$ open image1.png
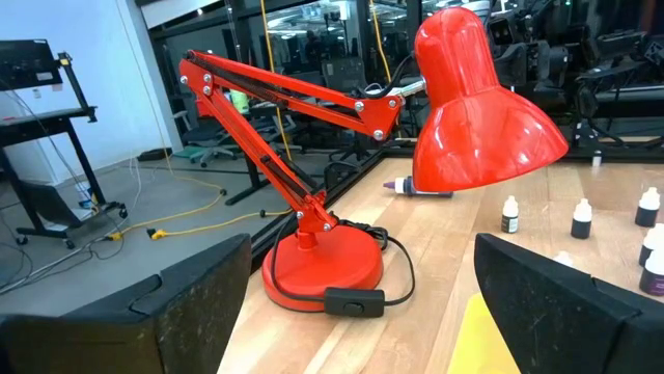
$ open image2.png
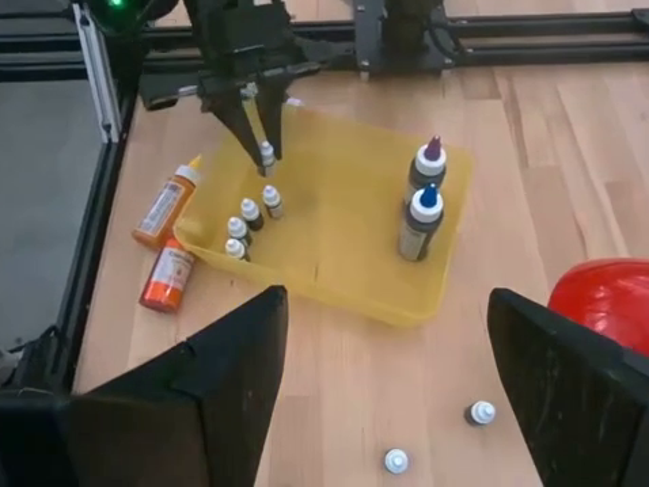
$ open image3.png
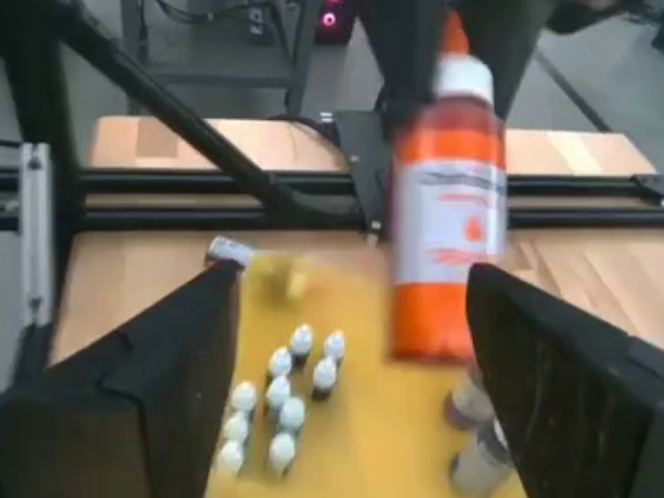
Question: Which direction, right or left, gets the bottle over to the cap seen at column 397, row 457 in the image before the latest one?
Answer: right

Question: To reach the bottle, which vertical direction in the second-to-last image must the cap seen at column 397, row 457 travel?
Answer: up

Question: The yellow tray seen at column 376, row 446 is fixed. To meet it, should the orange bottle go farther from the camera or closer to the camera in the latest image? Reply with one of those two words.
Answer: farther

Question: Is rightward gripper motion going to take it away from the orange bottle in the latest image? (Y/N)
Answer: N

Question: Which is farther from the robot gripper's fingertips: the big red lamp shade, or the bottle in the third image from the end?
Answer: the bottle

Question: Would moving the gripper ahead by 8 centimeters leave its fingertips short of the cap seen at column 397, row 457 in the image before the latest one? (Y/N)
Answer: Y

